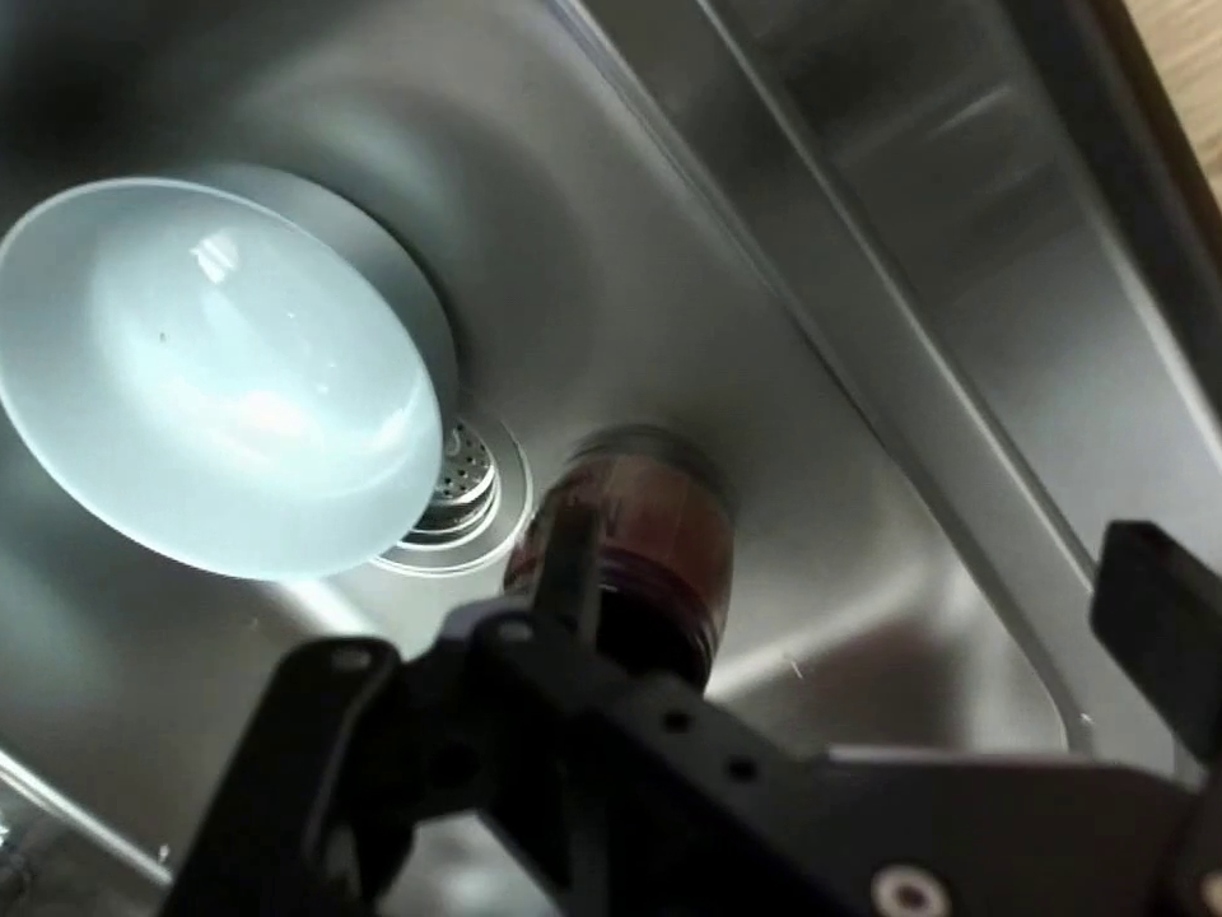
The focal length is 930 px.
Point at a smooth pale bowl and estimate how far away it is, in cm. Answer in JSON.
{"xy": [215, 383], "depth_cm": 43.6}
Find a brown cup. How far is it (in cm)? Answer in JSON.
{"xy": [658, 520], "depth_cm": 38.4}
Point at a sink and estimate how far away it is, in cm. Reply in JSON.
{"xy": [545, 255], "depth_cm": 38.7}
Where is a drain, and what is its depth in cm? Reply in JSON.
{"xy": [474, 473], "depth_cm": 45.4}
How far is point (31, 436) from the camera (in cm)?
39.1
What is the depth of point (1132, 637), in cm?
14.8
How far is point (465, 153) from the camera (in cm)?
36.8
